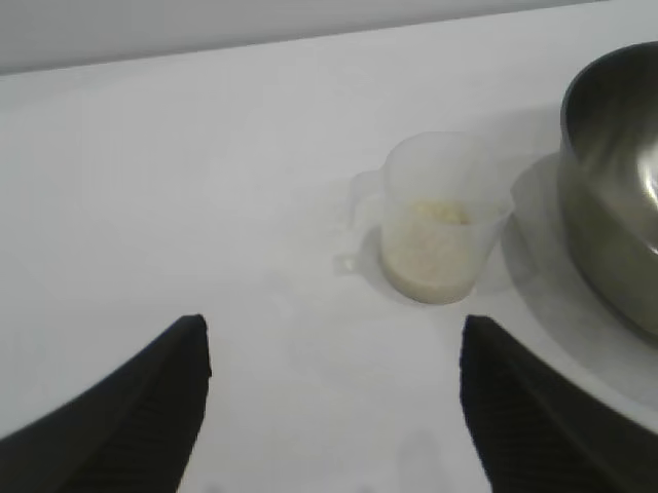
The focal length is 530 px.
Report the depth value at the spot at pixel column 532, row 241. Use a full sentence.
From where the picture was taken, the spot at pixel column 532, row 241 is about 339mm away.
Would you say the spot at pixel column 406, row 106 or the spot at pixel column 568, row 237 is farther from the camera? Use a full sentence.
Of the spot at pixel column 406, row 106 and the spot at pixel column 568, row 237, the more distant from the viewpoint is the spot at pixel column 406, row 106.
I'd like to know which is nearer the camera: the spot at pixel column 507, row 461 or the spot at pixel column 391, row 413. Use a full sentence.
In this photo, of the spot at pixel column 507, row 461 and the spot at pixel column 391, row 413, the one closer to the camera is the spot at pixel column 507, row 461.
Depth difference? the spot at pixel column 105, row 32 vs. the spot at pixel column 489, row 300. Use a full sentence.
The camera's distance to the spot at pixel column 105, row 32 is greater than its distance to the spot at pixel column 489, row 300 by 146mm.
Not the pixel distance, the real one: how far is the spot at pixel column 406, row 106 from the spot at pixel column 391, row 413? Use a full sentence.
In the real scene, the spot at pixel column 406, row 106 and the spot at pixel column 391, row 413 are separated by 257mm, point to point.
